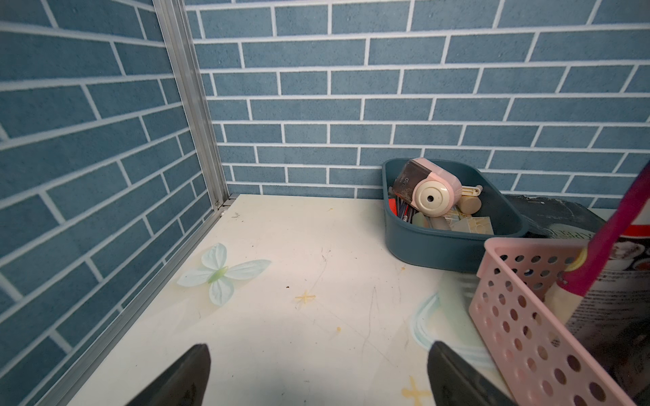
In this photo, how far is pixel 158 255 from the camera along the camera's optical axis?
38.3cm

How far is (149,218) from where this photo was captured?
36.6cm

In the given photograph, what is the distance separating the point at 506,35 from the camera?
345 millimetres

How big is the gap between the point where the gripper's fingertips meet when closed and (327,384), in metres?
0.136

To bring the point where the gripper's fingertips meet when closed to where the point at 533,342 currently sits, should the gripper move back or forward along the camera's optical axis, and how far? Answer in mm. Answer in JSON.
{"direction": "forward", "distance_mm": 69}

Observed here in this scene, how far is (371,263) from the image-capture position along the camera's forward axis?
31.8 cm

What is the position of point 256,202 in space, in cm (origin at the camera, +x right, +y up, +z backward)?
(-12.6, 2.8, -46.5)

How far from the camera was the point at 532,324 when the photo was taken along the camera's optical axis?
16.4cm

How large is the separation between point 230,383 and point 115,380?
4.29 inches

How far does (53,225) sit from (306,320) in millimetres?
289

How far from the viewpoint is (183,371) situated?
0.080 metres

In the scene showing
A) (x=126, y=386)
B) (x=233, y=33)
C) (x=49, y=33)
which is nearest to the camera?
(x=126, y=386)

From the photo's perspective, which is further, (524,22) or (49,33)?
(524,22)

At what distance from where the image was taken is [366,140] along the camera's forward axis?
1.475 feet

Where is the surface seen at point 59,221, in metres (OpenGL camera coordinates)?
(-0.284, -0.003, -0.250)

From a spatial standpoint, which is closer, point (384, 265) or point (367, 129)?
point (384, 265)

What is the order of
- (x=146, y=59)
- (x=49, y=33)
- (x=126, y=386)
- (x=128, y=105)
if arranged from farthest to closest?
(x=146, y=59) > (x=128, y=105) > (x=49, y=33) > (x=126, y=386)

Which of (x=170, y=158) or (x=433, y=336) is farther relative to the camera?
(x=170, y=158)

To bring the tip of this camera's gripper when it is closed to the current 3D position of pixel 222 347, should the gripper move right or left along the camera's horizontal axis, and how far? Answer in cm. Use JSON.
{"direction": "left", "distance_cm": 9.6}

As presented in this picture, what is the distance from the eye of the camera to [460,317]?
0.249m

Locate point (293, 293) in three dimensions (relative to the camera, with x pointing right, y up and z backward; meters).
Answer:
(-0.031, -0.087, -0.280)

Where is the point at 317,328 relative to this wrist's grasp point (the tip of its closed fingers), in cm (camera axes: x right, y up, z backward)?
(0.0, -6.0, -14.8)

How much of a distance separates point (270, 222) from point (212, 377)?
237 mm

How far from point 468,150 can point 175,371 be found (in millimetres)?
517

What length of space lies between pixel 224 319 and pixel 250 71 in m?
0.389

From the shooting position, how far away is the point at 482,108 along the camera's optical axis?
15.57 inches

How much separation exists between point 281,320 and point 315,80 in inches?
14.66
